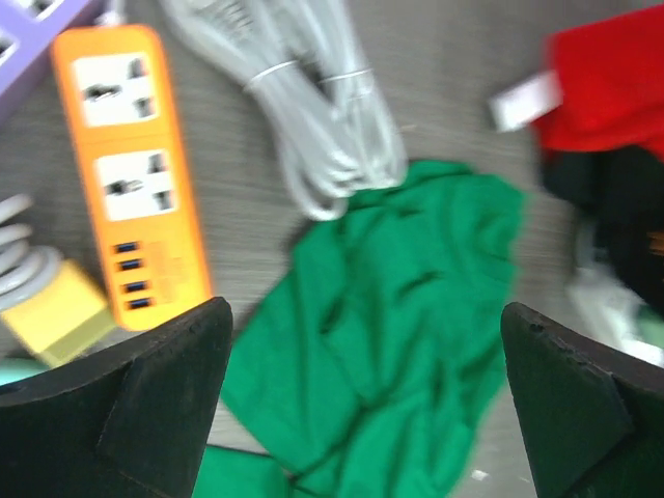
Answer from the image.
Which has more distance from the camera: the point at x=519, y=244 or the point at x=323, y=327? the point at x=519, y=244
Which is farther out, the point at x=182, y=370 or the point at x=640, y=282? the point at x=640, y=282
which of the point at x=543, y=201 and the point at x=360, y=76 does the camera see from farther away the point at x=543, y=201
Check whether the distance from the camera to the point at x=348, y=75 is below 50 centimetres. yes
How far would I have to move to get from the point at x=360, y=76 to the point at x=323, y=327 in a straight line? approx. 17.4 centimetres
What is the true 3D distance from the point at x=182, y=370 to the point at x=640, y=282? approx. 41.8 centimetres
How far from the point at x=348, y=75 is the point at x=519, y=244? approx. 22.8 centimetres
